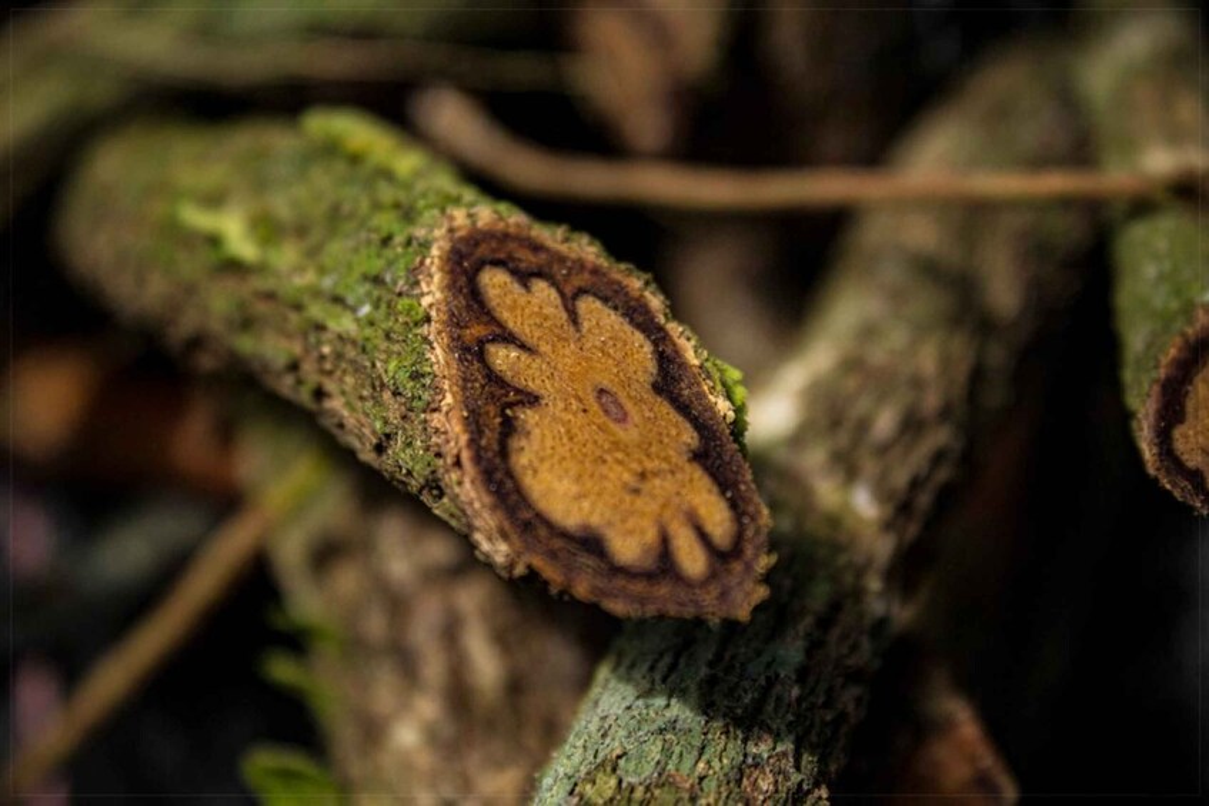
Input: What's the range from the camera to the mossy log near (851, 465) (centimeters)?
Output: 36.3
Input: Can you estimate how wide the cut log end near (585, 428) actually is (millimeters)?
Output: 46
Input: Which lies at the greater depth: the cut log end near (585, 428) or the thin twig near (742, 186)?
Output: thin twig
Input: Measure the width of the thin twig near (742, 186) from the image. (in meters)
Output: 0.009
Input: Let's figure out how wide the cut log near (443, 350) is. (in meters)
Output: 0.051
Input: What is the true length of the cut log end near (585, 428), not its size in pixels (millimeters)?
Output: 79
